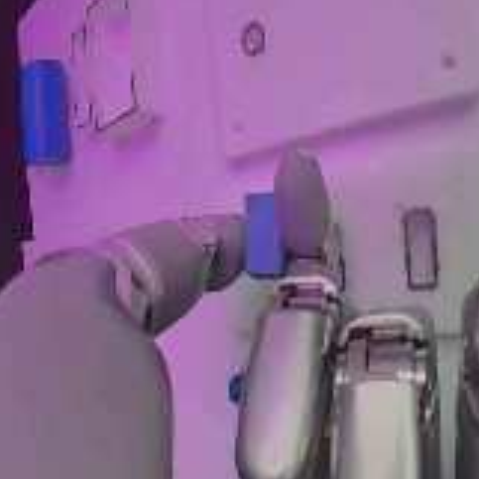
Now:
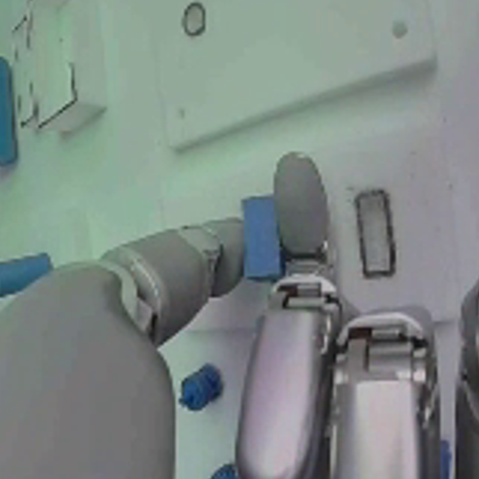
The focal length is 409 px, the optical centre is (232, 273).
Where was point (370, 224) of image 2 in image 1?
[416, 240]
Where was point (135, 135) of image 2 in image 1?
[193, 145]
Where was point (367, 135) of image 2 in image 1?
[415, 158]
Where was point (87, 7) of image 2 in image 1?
[147, 20]
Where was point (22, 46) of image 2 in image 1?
[79, 52]
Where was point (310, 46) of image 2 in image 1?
[365, 72]
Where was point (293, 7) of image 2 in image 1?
[348, 34]
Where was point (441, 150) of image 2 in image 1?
out of view
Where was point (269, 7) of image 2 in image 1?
[326, 32]
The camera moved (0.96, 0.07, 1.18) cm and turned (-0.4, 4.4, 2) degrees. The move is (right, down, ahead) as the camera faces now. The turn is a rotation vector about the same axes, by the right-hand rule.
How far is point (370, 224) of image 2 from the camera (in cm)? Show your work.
Match in image 1: (416, 240)
Lens distortion: too large to triangulate
Depth ≈ 13.5 cm
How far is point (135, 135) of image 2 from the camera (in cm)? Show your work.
Match in image 1: (193, 145)
Lens distortion: too large to triangulate
Depth ≈ 19.4 cm
